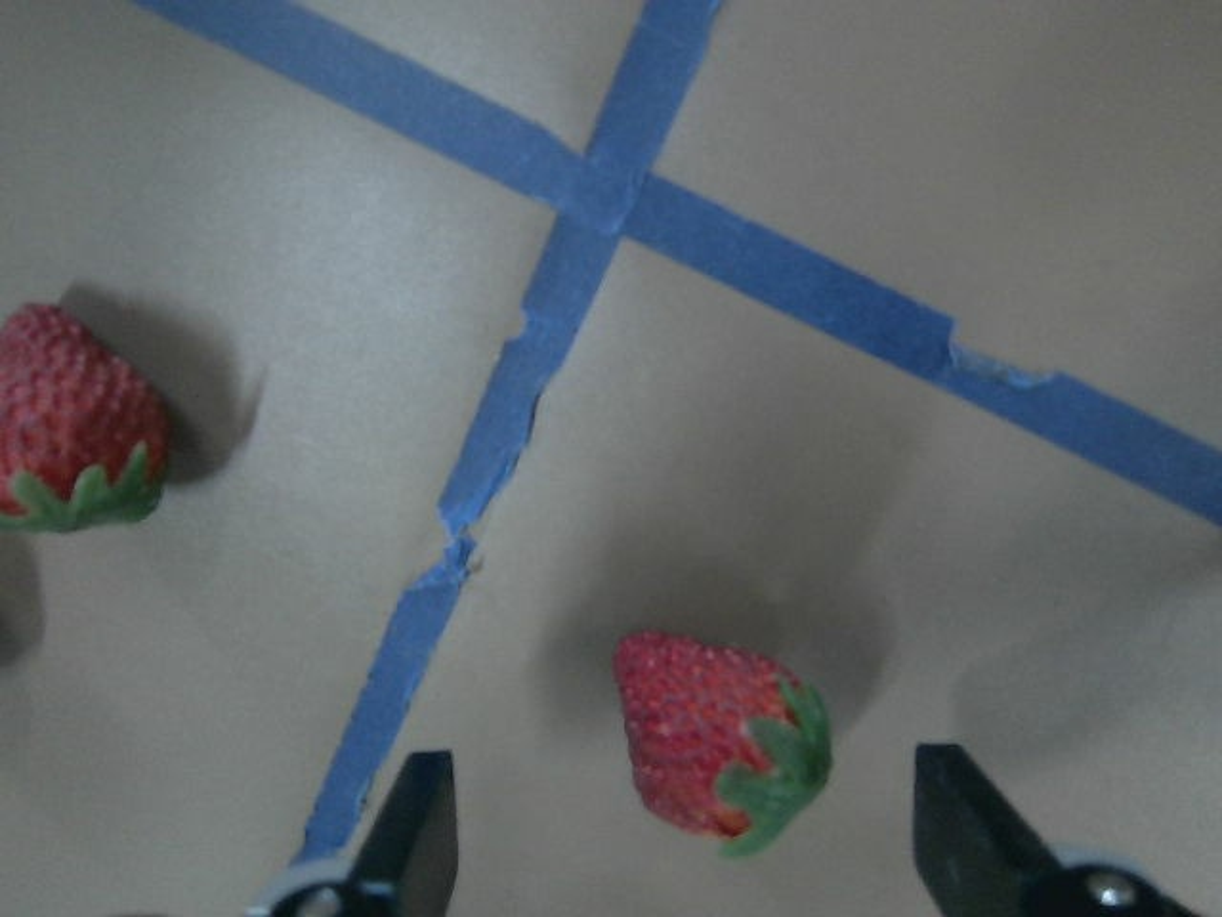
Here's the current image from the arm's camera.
How broad is the strawberry at x=728, y=734?
a: 2.1cm
b: 1.2cm
c: 3.5cm
d: 5.9cm
Answer: c
Estimate depth: the strawberry at x=728, y=734.
a: 27.2cm
b: 56.4cm
c: 13.1cm
d: 116.9cm
Answer: c
